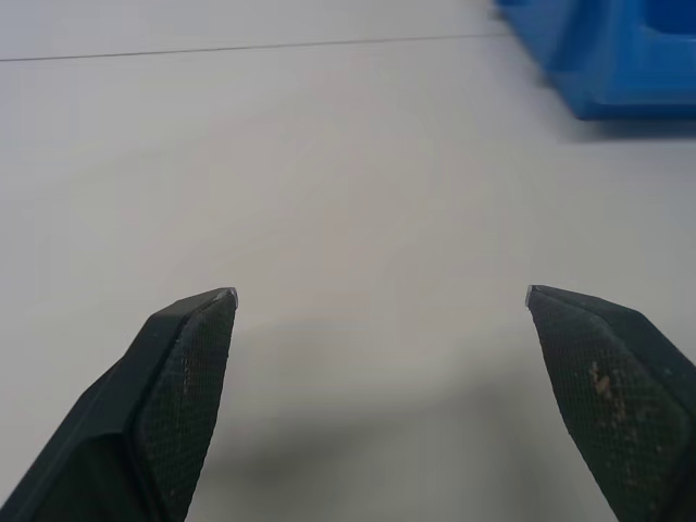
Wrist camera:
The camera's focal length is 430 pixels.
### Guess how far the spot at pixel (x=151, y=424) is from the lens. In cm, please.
6.1 cm

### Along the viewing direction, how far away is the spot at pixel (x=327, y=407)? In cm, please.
11.2 cm

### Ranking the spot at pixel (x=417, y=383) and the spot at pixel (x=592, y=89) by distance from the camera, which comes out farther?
The spot at pixel (x=592, y=89)

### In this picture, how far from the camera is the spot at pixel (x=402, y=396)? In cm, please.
11.9 cm

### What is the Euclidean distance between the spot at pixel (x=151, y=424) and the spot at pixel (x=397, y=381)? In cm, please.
7.5 cm

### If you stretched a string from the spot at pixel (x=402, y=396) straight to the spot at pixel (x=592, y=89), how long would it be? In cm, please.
17.9 cm

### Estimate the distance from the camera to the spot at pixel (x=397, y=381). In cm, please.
12.2 cm

